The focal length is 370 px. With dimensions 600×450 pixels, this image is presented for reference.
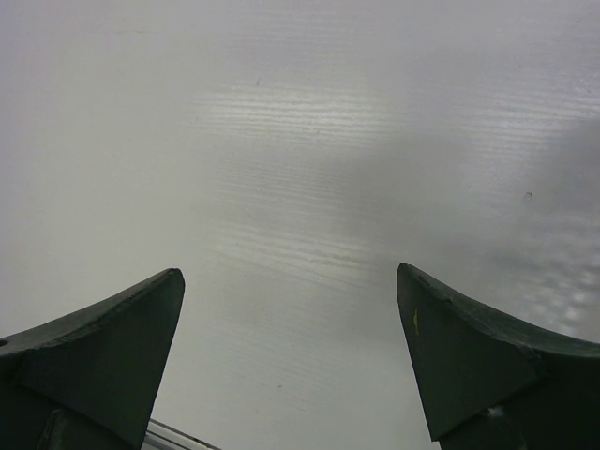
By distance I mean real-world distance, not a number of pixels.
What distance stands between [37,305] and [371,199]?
0.33 meters

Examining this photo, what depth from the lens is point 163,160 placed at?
26.4 centimetres

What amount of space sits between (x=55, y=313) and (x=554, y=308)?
15.49 inches

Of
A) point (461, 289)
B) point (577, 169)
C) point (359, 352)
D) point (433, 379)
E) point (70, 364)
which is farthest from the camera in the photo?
point (359, 352)

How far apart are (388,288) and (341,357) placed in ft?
0.19

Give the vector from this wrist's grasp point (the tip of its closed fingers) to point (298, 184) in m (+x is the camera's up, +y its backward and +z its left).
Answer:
(0.046, -0.081, -0.003)

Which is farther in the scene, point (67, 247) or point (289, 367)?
point (67, 247)

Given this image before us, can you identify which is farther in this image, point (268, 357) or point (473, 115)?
point (268, 357)

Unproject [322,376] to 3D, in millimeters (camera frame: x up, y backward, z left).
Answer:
(-101, -252, -14)

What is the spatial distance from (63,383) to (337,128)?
180 mm

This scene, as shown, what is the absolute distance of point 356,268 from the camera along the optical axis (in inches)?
8.95

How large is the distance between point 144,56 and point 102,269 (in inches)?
6.79

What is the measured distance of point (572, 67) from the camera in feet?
0.56

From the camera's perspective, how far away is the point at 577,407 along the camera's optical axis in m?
0.06

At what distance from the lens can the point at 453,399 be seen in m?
0.10

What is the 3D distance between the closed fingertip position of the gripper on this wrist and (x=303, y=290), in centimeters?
9.7

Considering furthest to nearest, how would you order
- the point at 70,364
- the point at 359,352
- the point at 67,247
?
the point at 67,247 → the point at 359,352 → the point at 70,364

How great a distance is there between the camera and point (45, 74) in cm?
28.9

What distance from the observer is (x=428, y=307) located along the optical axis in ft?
0.37

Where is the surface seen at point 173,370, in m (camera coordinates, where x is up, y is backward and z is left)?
(-0.117, -0.301, 0.104)

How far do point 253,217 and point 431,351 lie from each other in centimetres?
15.9

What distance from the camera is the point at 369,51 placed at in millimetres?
200

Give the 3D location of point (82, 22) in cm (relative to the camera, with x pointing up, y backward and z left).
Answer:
(14.9, -26.6, 16.0)

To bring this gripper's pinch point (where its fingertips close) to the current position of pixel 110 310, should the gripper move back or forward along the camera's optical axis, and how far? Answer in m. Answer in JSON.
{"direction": "back", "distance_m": 0.052}

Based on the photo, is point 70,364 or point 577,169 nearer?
point 70,364

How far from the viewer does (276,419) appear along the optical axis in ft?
0.90

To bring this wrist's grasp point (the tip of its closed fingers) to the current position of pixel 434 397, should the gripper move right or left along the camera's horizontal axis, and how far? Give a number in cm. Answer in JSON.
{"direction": "right", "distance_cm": 4.5}
